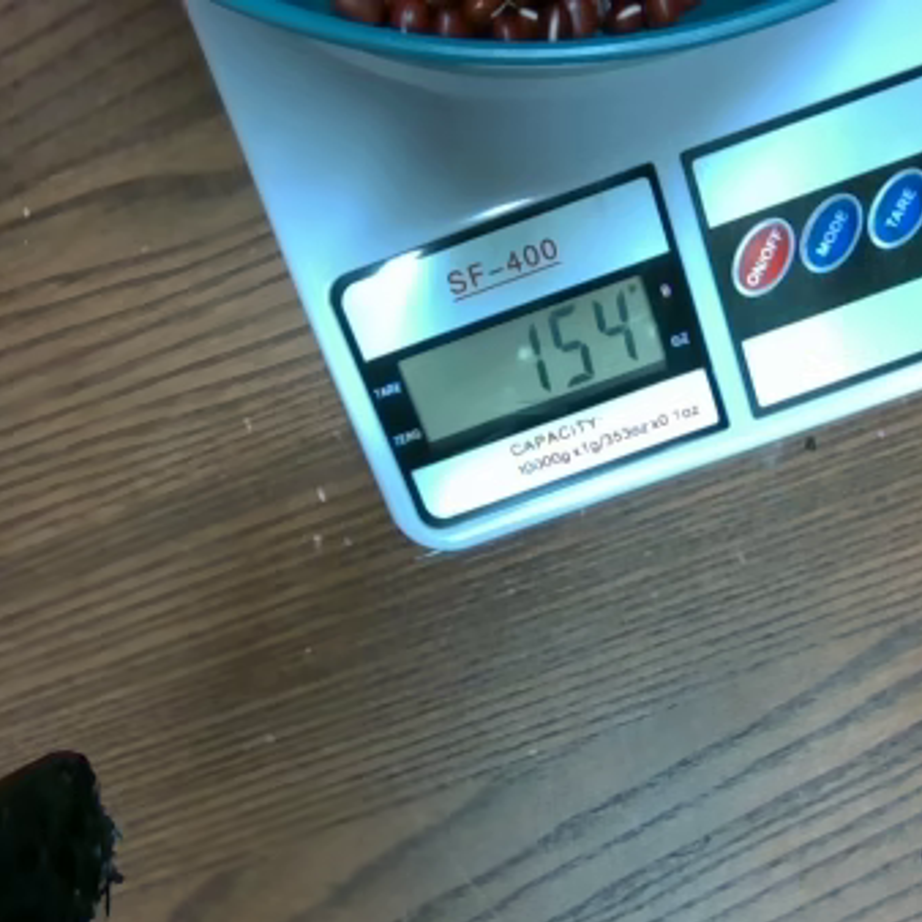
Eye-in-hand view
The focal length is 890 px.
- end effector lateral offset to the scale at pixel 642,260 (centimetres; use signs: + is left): -2.1
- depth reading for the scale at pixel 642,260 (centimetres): 17.7
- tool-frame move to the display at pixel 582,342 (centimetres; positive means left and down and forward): [-0.9, -2.0, 10.5]
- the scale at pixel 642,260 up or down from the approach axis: up
